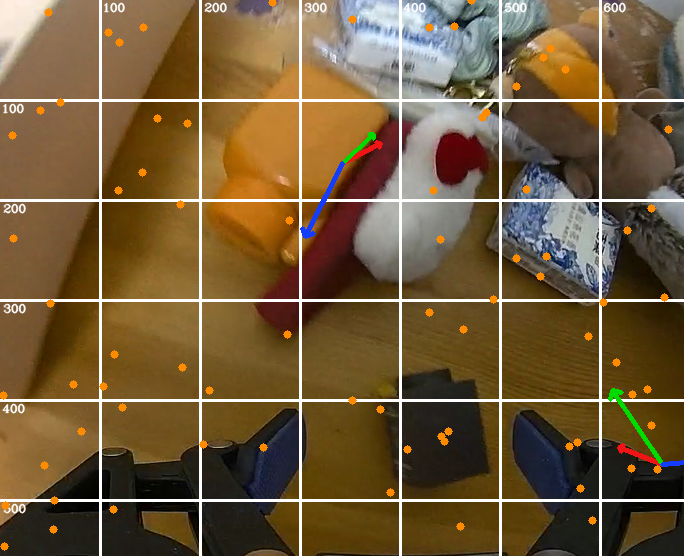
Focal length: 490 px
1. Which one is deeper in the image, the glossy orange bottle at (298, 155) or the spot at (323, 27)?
spot at (323, 27)
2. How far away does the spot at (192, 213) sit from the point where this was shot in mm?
201
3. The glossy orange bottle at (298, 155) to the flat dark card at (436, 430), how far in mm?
115
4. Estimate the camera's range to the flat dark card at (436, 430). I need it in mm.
174
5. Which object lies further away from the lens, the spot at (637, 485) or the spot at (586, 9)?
spot at (586, 9)
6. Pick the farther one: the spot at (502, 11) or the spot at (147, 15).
spot at (502, 11)
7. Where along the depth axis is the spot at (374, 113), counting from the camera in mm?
182
